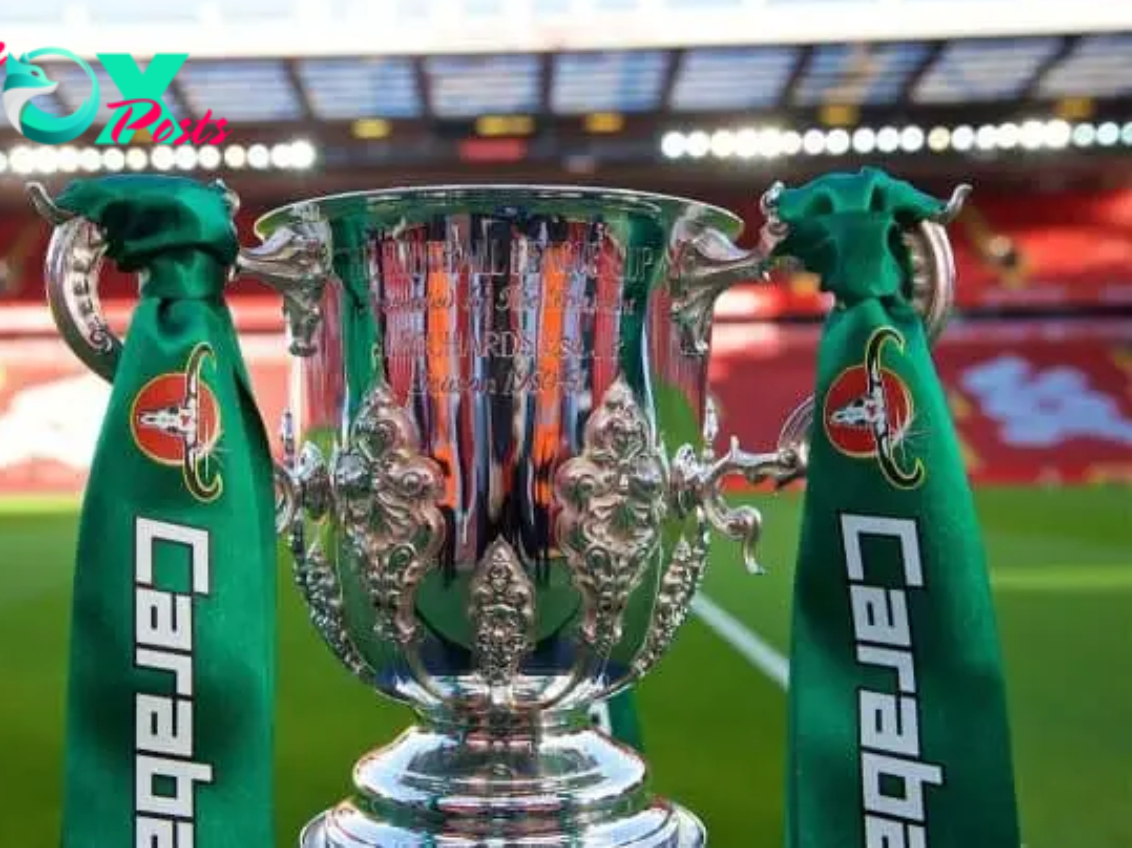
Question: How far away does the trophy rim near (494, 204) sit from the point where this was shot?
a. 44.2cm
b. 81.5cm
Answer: b. 81.5cm

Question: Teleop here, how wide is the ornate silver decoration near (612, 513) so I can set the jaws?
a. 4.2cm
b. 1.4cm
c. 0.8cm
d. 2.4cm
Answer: a. 4.2cm

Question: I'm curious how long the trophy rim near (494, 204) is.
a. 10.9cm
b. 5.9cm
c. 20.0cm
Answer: c. 20.0cm

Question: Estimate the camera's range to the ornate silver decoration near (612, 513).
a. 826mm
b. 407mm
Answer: a. 826mm

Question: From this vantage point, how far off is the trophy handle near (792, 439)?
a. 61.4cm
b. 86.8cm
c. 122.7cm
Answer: b. 86.8cm

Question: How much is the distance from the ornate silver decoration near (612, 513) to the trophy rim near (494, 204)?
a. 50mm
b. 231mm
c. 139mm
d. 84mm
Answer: c. 139mm

